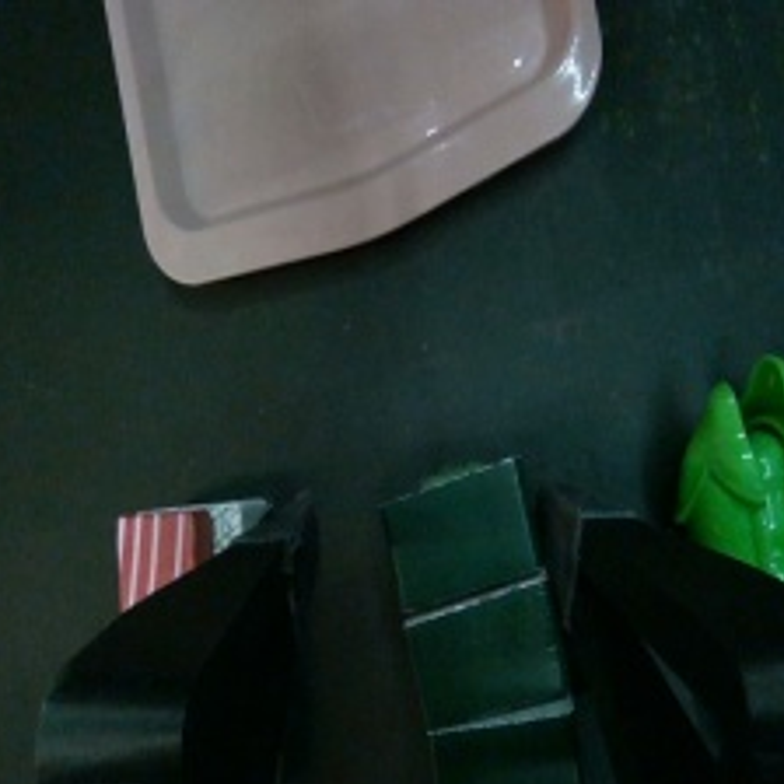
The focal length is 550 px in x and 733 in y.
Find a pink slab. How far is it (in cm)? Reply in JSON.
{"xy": [344, 127], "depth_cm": 17.8}
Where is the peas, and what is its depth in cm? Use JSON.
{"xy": [768, 474], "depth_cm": 13.9}
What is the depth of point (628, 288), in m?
0.169
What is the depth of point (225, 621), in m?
0.086
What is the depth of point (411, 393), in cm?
17.6
